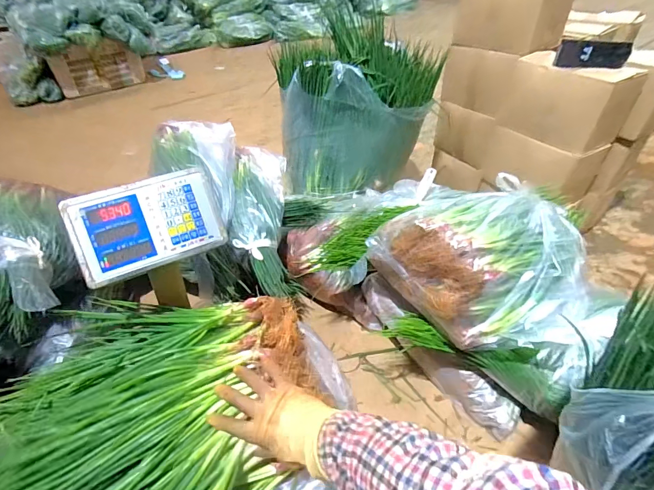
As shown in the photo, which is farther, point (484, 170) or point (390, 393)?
point (484, 170)

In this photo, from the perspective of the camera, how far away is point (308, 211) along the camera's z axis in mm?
1047

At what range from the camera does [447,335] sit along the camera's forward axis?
0.729 metres

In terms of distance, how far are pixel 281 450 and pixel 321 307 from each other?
65.2 centimetres

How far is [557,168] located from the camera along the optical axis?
1.146m

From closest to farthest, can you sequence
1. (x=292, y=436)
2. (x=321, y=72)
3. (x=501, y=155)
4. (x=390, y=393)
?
(x=292, y=436)
(x=390, y=393)
(x=321, y=72)
(x=501, y=155)

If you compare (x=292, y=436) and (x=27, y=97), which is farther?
(x=27, y=97)

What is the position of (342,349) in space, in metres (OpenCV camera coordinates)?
(0.038, 0.273, 0.988)

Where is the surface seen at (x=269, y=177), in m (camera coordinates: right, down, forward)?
(-0.166, -0.193, 1.049)

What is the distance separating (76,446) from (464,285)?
2.008 ft

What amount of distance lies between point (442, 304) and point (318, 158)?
66.1 centimetres

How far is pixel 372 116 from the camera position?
1.158 metres

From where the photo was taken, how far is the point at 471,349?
0.733 m

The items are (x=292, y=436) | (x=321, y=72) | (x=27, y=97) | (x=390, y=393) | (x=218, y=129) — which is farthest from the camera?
(x=27, y=97)

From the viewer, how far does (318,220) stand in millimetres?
1050

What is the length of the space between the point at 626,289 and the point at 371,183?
0.786 m

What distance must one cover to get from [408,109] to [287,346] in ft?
3.044

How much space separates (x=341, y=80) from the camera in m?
1.037

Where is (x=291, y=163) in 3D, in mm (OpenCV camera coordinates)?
(-123, -271, 1239)

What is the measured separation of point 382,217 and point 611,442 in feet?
2.042

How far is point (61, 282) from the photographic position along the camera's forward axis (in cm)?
74.4

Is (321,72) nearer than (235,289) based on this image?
No

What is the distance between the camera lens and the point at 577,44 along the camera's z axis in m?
1.010
